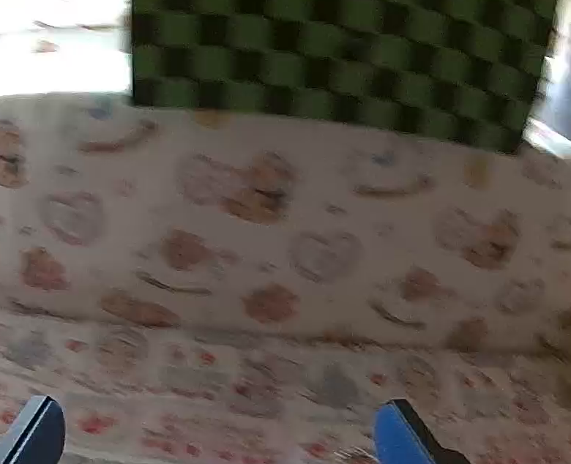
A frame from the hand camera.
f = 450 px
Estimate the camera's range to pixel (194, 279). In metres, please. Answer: 0.232
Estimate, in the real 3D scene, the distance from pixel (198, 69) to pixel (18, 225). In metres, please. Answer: 0.132
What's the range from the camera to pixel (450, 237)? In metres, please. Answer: 0.227
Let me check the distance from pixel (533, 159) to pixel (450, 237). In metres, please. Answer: 0.062
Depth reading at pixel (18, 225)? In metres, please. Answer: 0.207
